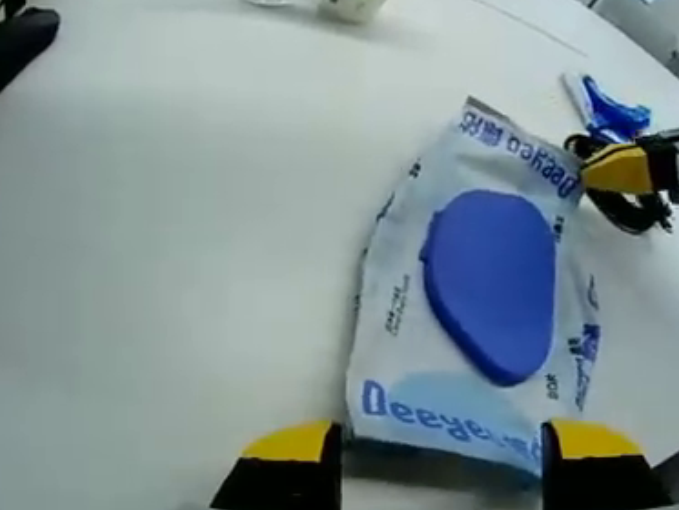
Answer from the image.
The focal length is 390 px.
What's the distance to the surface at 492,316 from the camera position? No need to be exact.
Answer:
15 cm, roughly.
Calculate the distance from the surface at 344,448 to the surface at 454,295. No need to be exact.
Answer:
Approximately 8 cm.
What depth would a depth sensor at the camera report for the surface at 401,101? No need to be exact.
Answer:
24 cm, roughly.
